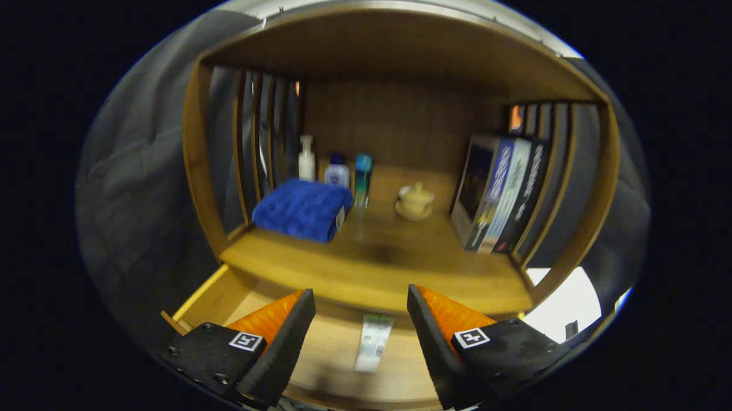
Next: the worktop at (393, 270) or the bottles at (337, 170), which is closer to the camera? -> The worktop, I think.
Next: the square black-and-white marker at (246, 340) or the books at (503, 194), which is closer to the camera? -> The square black-and-white marker, I think.
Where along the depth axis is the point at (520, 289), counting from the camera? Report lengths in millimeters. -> Around 262 mm.
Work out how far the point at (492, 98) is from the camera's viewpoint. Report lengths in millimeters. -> 402 mm.
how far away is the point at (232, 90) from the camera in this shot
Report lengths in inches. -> The point at (232, 90) sits about 28.9 in away.
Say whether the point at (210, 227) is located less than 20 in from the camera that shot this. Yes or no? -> Yes
